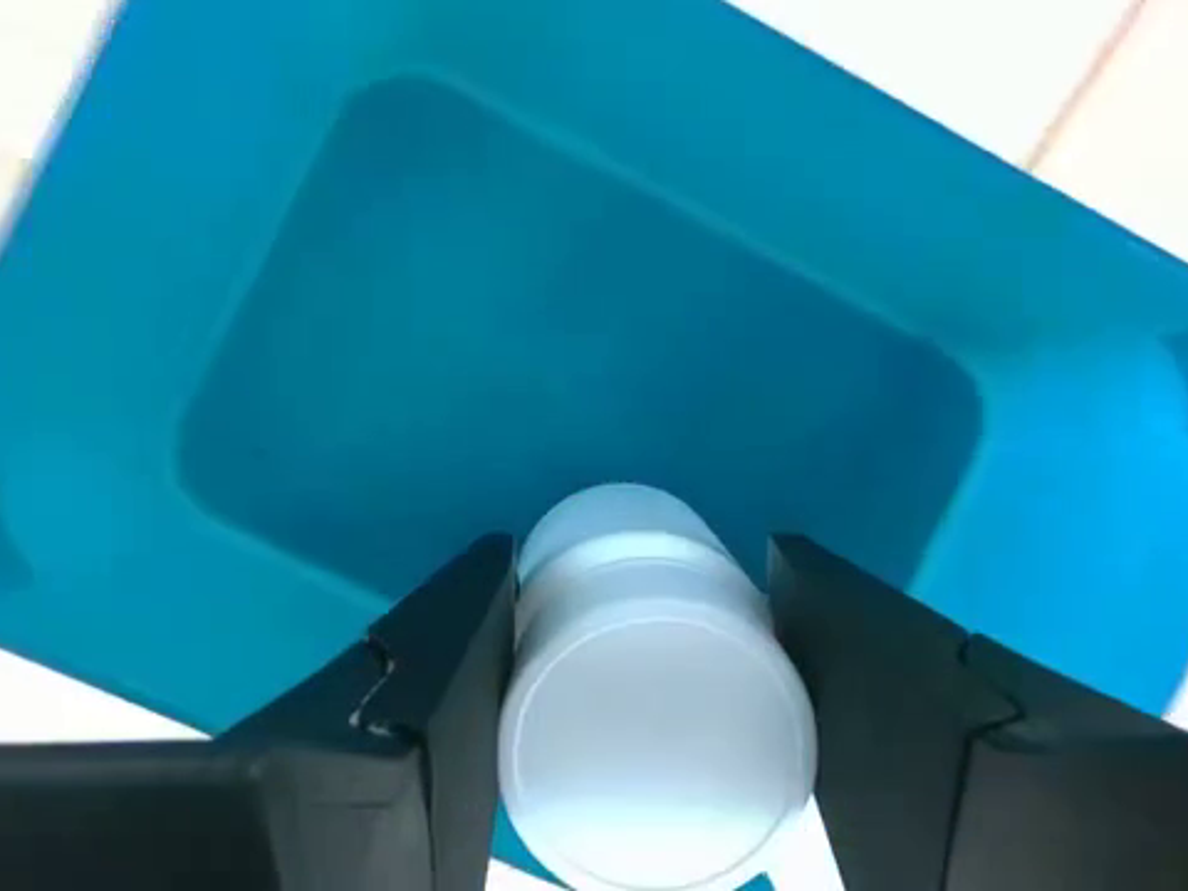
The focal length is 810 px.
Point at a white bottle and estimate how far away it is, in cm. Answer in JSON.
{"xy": [654, 731], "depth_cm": 8.6}
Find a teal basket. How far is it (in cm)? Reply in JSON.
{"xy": [464, 258], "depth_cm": 17.6}
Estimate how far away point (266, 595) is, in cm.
17.4
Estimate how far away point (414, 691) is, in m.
0.064
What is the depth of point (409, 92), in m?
0.173
